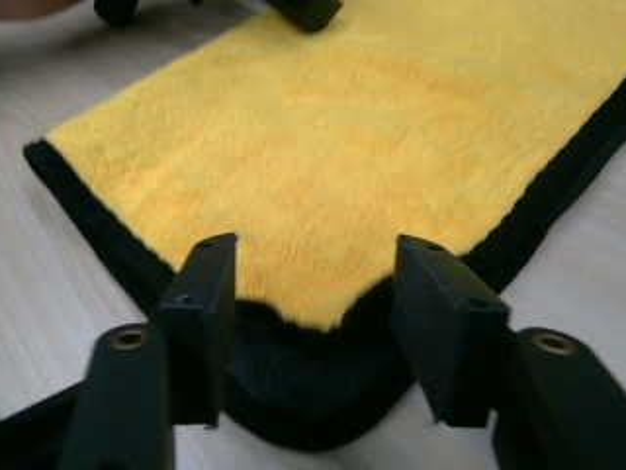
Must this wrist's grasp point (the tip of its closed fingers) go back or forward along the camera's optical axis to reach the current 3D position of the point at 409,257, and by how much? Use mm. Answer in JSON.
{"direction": "back", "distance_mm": 20}

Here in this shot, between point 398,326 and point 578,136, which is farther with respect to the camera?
point 578,136

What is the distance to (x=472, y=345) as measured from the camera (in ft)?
0.231

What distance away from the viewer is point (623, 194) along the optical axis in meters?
0.174

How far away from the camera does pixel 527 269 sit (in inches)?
6.18

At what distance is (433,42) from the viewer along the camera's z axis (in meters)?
0.227

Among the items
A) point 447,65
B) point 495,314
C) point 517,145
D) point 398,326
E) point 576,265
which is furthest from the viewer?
point 447,65

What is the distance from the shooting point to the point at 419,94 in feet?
0.667

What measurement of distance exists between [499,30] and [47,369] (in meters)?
0.260

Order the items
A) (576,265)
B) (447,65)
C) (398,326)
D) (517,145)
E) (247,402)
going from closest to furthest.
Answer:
(398,326), (247,402), (576,265), (517,145), (447,65)

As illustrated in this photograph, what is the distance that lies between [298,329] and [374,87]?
130 mm

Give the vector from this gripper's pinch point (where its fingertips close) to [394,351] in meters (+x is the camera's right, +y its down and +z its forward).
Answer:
(0.027, 0.027, 0.022)

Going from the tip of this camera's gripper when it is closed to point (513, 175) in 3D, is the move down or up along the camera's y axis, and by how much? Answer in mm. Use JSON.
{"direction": "up", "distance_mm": 32}

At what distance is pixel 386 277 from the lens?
0.146 metres

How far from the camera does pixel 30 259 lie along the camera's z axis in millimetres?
165

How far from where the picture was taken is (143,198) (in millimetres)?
168

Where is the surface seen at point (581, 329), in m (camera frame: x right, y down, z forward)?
(0.086, 0.030, 0.144)

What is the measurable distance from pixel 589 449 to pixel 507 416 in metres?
0.019

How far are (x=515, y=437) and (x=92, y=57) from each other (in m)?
0.285

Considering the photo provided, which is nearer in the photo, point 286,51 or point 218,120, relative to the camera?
point 218,120

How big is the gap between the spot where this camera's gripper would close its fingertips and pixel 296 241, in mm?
44

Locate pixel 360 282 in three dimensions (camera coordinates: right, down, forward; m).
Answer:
(0.016, 0.016, 0.145)

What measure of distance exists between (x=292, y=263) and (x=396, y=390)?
0.174ft

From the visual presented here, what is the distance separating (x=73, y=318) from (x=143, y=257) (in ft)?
0.115

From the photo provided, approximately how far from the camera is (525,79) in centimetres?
20.5

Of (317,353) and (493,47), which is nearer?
(317,353)

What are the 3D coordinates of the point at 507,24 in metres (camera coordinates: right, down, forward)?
(0.101, -0.110, 0.232)
